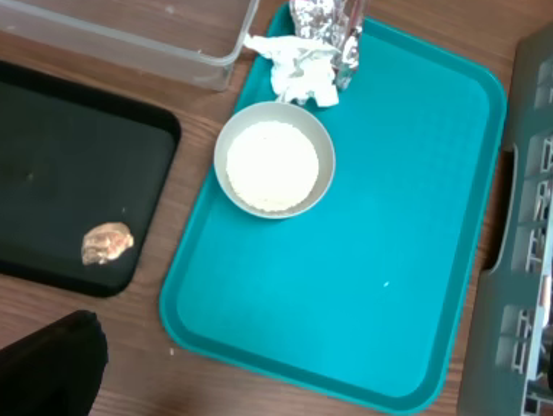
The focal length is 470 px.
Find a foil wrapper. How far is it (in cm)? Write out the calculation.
Location: (329, 5)
Opposite edges: (295, 23), (360, 35)
Size in the image = sqrt((360 - 295)**2 + (35 - 23)**2) = 66 px
Physical size ~ 7.4 cm
Distance from the camera = focal length * physical size / size in the image = 470 * 7.4 / 66 = 52.7 cm
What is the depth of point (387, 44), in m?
0.579
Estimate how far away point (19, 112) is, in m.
0.471
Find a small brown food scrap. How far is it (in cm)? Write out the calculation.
Location: (106, 241)
Opposite edges: (83, 244), (132, 244)
Size in the image = 132 - 83 = 49 px
Physical size ~ 4.4 cm
Distance from the camera = focal length * physical size / size in the image = 470 * 4.4 / 49 = 42.2 cm
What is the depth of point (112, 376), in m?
0.439
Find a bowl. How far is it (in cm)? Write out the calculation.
Location: (284, 112)
Opposite edges: (275, 102), (275, 218)
Size in the image = 218 - 102 = 116 px
Physical size ~ 12.0 cm
Distance from the camera = focal length * physical size / size in the image = 470 * 12.0 / 116 = 48.6 cm
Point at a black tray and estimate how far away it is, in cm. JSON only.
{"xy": [16, 157], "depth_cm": 46.2}
